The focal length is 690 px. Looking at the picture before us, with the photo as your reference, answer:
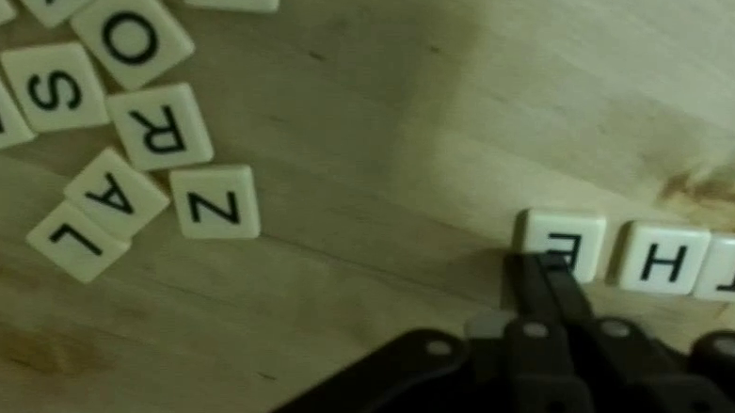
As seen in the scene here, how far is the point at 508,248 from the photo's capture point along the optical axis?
17.1cm

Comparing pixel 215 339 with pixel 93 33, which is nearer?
pixel 93 33

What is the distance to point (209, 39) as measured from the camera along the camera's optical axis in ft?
0.490

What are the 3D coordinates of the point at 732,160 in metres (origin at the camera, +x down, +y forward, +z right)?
(-0.011, 0.153, 0.083)

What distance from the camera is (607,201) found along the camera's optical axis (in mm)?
162

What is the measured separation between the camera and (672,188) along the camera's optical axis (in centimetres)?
15.8

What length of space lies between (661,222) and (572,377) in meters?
0.076

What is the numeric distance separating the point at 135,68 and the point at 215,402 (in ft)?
0.342

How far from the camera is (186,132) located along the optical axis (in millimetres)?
156

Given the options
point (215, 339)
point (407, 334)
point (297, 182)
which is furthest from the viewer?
point (215, 339)

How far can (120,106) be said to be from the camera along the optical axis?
0.155 metres

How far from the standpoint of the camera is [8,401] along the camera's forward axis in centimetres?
21.3

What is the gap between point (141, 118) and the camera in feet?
0.510

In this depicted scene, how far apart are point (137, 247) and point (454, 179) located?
0.082m

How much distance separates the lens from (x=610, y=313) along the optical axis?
0.587 ft

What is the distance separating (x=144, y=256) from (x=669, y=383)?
0.429 feet

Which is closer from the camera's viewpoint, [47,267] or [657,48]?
[657,48]

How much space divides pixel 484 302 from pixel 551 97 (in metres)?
0.059

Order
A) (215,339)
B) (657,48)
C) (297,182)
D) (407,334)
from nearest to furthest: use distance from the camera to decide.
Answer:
(407,334) → (657,48) → (297,182) → (215,339)

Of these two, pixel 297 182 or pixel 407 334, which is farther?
pixel 297 182

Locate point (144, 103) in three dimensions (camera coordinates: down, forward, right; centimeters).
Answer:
(-2.2, 15.4, -4.8)

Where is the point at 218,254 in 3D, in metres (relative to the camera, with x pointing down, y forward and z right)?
(0.012, 0.179, -0.038)
